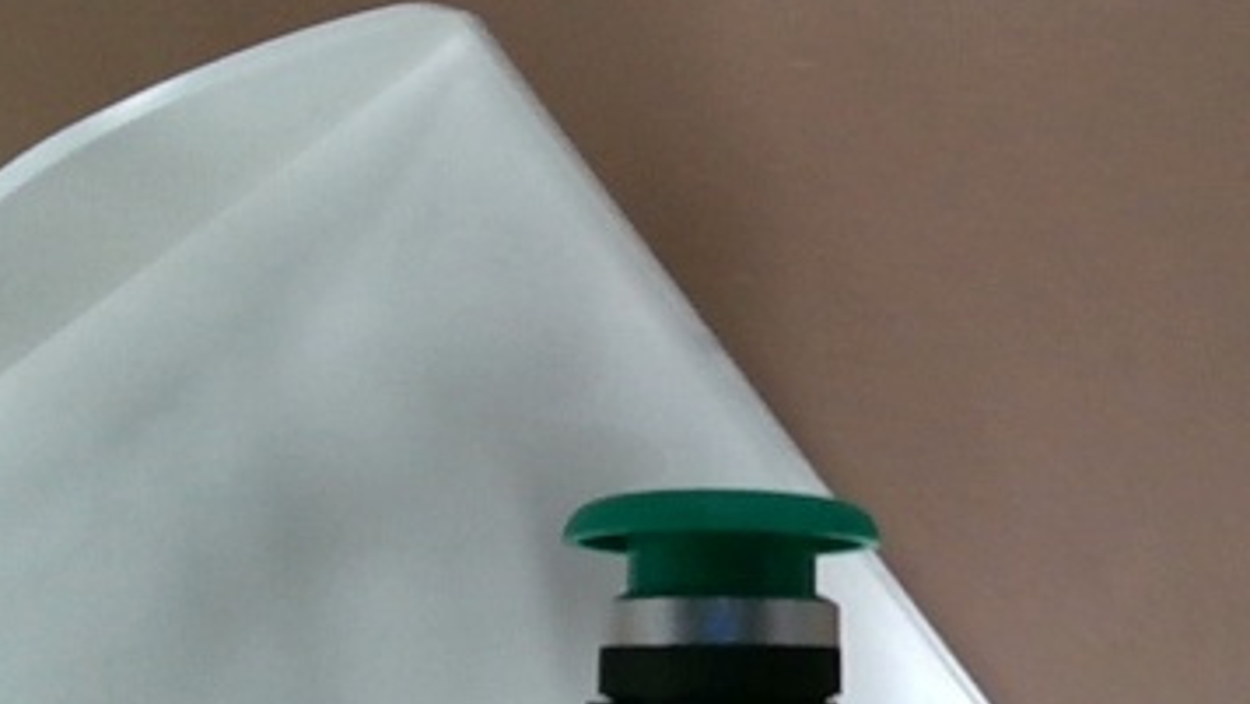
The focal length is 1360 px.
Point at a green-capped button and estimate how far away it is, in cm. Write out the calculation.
Position in the image: (744, 544)
Edge pixels: (579, 544), (873, 544)
Apparent span = 873 - 579 = 294 px
Physical span ≈ 3.5 cm
Distance = focal length * physical span / apparent span = 1360 * 3.5 / 294 = 16.2 cm
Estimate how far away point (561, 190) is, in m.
0.31
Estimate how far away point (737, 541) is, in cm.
15.5
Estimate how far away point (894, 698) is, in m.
0.30
